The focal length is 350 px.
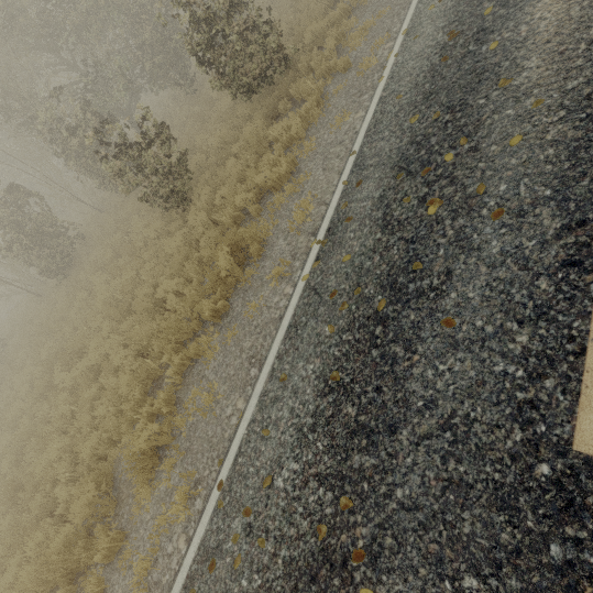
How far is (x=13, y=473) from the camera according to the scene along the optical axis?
391 inches

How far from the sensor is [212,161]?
11.5 meters

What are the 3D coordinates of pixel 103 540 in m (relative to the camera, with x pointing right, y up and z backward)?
(-3.07, -3.90, -5.42)

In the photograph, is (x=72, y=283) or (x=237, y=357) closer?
(x=237, y=357)

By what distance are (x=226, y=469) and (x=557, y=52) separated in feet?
21.9

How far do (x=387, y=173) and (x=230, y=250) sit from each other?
3191 millimetres

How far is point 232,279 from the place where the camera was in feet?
23.3

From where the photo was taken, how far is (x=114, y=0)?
14825 millimetres

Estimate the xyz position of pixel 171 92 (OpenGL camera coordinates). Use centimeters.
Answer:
(-820, 1323, -2303)

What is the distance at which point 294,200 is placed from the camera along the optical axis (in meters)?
7.25

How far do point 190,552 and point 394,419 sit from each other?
3245mm

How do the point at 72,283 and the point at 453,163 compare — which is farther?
the point at 72,283

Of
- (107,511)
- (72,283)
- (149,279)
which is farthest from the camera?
(72,283)

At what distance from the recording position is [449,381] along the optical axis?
3318mm

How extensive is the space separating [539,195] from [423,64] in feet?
12.9

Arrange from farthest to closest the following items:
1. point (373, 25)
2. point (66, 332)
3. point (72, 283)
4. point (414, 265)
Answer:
point (72, 283) > point (66, 332) > point (373, 25) > point (414, 265)

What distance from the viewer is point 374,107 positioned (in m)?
6.67

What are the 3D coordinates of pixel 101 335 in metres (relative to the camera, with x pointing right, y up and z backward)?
(-5.82, -1.16, -10.31)

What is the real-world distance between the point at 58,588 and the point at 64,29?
21.1 meters

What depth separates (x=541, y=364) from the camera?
2917mm

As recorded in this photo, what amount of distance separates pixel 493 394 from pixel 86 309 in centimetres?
1373

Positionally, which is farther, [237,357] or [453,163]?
[237,357]

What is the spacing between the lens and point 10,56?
14.1m
